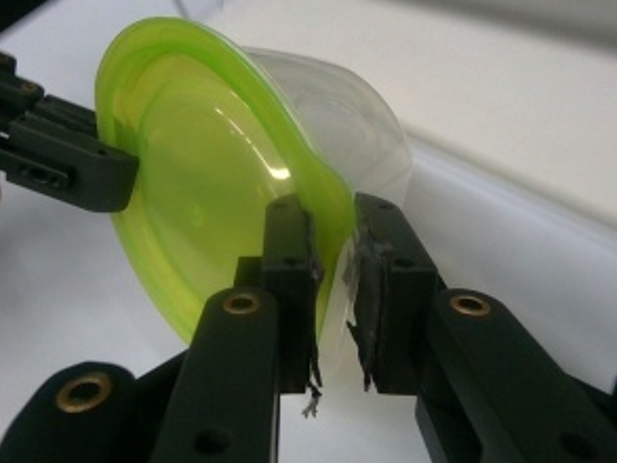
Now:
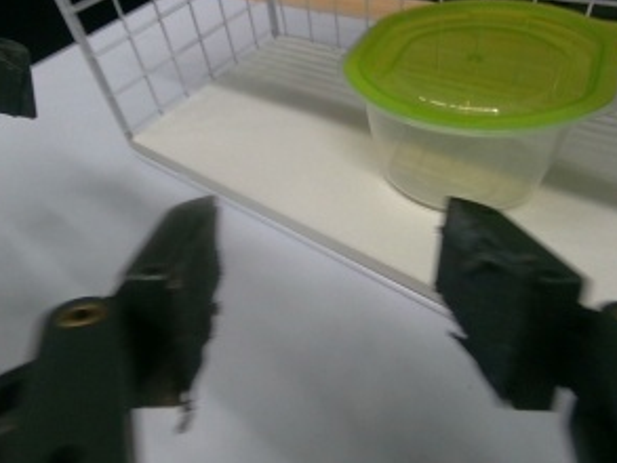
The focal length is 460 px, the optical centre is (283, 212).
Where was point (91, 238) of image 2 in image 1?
hidden
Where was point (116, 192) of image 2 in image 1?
hidden
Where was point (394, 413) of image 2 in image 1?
[444, 265]
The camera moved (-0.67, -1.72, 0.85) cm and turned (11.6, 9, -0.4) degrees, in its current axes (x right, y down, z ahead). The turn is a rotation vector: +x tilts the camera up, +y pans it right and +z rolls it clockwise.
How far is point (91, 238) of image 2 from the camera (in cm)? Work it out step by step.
Same point in image 1: hidden, so can't triangulate
Estimated depth ≈ 25.8 cm
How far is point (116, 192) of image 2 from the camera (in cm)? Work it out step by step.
Same point in image 1: hidden, so can't triangulate
Estimated depth ≈ 28.4 cm
